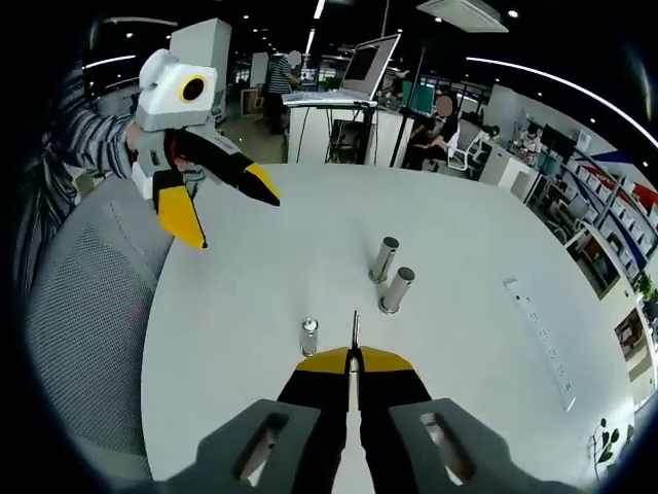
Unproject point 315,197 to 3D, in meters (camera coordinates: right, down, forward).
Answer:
(-0.054, -0.108, 0.417)

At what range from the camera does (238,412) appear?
0.146 m

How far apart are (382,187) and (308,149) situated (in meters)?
1.692

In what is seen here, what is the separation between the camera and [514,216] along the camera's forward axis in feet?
1.865

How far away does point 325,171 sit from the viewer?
1.682 feet

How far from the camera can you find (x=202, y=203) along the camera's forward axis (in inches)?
14.13

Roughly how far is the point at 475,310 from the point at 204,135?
0.406 m

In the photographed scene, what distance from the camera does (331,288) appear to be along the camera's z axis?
270 millimetres

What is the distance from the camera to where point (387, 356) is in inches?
3.72

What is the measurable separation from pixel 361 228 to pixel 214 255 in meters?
0.239

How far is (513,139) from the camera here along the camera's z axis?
3158 millimetres

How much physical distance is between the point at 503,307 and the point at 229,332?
40.0 centimetres

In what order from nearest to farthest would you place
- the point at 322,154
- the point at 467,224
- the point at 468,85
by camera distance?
1. the point at 467,224
2. the point at 322,154
3. the point at 468,85

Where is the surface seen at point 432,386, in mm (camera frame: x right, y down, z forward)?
(99, 148, 191)

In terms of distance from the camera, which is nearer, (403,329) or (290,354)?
(290,354)

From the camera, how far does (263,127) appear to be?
3285mm

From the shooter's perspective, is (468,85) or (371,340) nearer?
(371,340)
